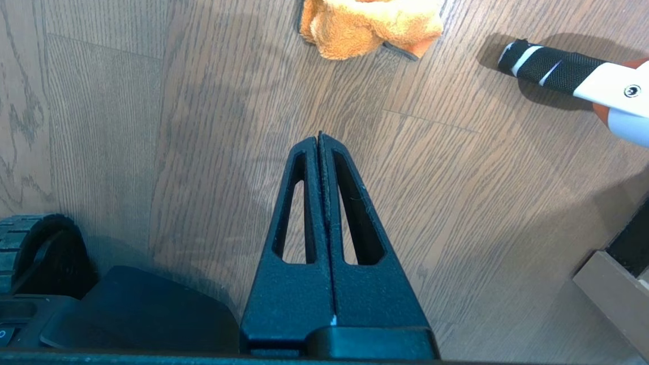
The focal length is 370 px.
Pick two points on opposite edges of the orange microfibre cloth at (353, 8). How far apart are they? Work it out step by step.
Physical span ≈ 12.7 cm
Edge pixels: (303, 8), (438, 8)
Apparent span = 438 − 303 = 135 px
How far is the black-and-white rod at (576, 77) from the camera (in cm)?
30.7
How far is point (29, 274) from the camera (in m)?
0.404
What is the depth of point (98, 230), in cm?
51.9
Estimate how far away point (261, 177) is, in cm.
46.9
